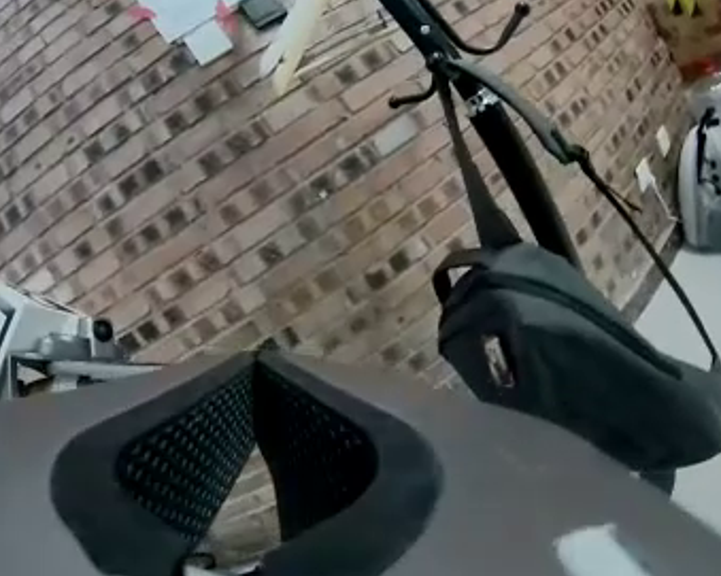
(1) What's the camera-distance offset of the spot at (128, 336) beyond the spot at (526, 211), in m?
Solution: 0.16
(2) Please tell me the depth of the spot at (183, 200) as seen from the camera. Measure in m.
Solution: 0.57
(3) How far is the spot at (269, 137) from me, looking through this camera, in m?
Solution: 0.59
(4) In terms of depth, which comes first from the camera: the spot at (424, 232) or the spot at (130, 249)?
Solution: spot at (130, 249)
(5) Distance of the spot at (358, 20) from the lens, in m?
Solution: 0.58
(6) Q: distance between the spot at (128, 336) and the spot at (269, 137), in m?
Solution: 0.55
